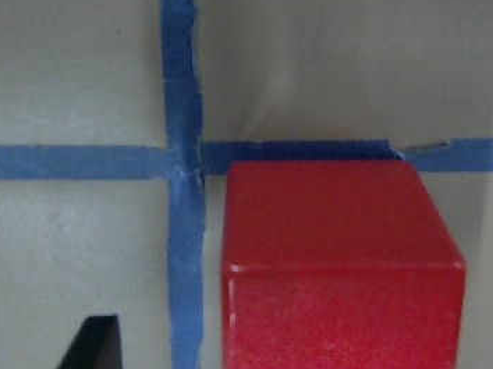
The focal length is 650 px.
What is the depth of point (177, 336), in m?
0.190
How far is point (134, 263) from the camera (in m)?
0.182
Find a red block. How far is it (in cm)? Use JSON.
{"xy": [346, 268], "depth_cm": 12.9}
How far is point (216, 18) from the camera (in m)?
0.161
